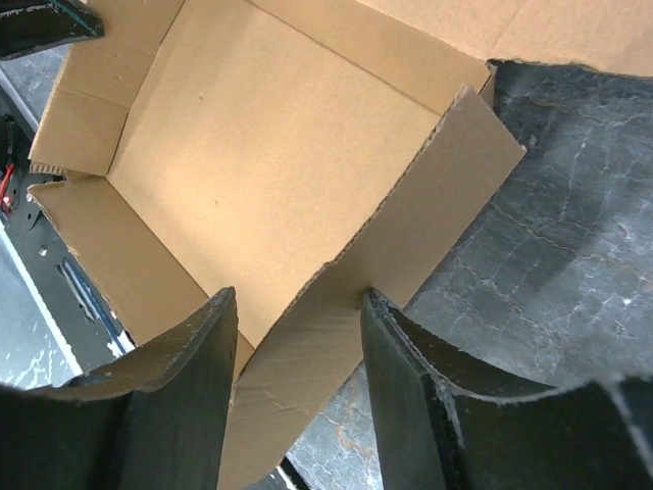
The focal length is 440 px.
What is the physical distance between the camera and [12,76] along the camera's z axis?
450mm

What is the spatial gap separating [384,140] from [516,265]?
0.309 ft

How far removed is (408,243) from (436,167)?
0.028 meters

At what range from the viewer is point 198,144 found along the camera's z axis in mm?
311

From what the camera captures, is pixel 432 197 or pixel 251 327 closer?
pixel 432 197

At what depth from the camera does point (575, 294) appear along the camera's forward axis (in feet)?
0.654

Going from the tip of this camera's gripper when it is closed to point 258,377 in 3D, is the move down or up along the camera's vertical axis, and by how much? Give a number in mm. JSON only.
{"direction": "down", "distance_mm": 26}

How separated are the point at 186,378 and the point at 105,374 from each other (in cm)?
1.4

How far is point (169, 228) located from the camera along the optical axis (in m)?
0.324

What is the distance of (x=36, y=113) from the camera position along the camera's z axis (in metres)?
0.424

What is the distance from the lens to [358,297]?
153 mm

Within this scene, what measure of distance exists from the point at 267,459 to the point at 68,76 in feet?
0.940

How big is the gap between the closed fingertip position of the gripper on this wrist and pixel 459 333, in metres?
0.109

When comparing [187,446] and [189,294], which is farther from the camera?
[189,294]

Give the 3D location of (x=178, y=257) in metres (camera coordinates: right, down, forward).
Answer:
(-0.109, 0.009, 0.319)

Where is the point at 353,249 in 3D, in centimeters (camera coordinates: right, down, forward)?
(0.8, 0.1, 13.5)

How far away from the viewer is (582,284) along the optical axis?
0.198 m

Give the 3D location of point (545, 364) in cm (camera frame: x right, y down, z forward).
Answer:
(9.9, 5.4, 20.4)

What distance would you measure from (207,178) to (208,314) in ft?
0.690

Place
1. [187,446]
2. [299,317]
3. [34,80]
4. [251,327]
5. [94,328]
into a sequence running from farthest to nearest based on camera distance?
1. [34,80]
2. [94,328]
3. [251,327]
4. [299,317]
5. [187,446]

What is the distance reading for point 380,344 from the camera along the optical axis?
11.1 cm

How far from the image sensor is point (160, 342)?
9.4 centimetres

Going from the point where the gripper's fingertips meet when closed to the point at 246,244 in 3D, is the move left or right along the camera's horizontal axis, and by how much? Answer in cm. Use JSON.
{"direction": "left", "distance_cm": 4.3}

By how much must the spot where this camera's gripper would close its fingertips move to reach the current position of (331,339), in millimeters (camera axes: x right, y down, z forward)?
(11, 16, 8)

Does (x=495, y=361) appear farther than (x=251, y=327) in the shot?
No

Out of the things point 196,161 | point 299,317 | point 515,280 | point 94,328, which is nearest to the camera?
point 299,317

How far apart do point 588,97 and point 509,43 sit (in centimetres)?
6.6
